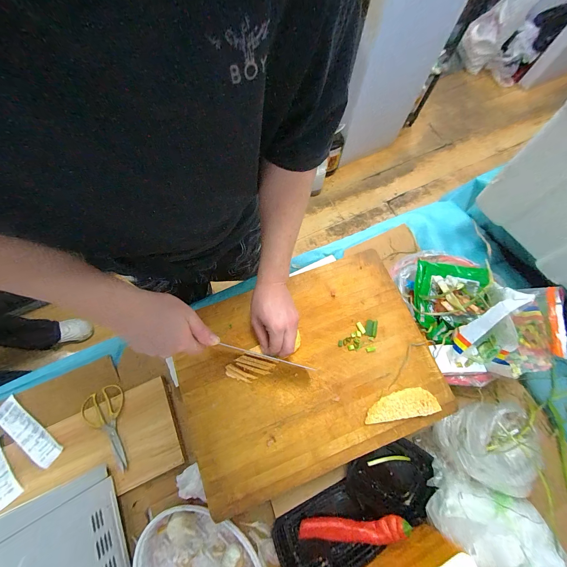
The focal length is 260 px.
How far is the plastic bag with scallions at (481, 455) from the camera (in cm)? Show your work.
Edges: (434, 438), (538, 438)
Physical size ≈ 21.2 cm
Apparent size = 538 - 434 = 104 px
Distance = focal length × physical size / apparent size = 260 × 21.2 / 104 = 53.0 cm
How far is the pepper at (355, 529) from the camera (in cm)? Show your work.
Edges: (297, 532), (412, 528)
Physical size ≈ 21.8 cm
Apparent size = √((412 - 297)² + (532 - 528)²) = 115 px
Distance = focal length × physical size / apparent size = 260 × 21.8 / 115 = 49.3 cm
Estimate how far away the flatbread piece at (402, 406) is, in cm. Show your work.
Edges: (364, 419), (441, 407)
Physical size ≈ 13.4 cm
Apparent size = √((441 - 364)² + (419 - 407)²) = 78 px
Distance = focal length × physical size / apparent size = 260 × 13.4 / 78 = 44.7 cm
